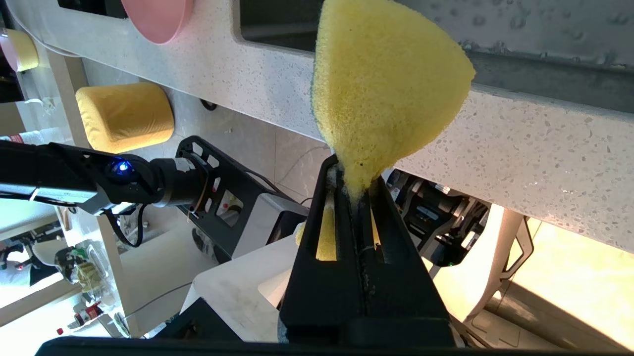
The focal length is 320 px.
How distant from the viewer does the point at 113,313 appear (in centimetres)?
149.1

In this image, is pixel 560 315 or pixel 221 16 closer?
pixel 221 16

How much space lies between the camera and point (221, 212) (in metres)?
0.589

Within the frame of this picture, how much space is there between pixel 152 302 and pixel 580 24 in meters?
1.752

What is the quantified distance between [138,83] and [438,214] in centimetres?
211.6

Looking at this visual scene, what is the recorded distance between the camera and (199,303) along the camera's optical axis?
0.910 ft

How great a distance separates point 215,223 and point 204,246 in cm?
154.4

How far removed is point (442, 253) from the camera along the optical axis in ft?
3.670

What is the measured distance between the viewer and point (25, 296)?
3.539 metres

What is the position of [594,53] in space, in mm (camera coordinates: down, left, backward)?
(-152, -329, -374)

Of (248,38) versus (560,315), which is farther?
(560,315)

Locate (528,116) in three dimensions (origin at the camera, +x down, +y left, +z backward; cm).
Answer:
(-5.3, -17.4, -26.2)

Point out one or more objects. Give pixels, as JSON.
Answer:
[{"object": "sponge", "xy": [387, 84]}]

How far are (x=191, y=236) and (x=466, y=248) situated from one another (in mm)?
1792

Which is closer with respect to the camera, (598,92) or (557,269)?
(598,92)

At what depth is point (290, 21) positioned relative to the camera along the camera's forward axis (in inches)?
19.73

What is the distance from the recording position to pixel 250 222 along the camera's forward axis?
546 millimetres

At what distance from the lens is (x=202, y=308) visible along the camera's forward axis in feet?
0.902
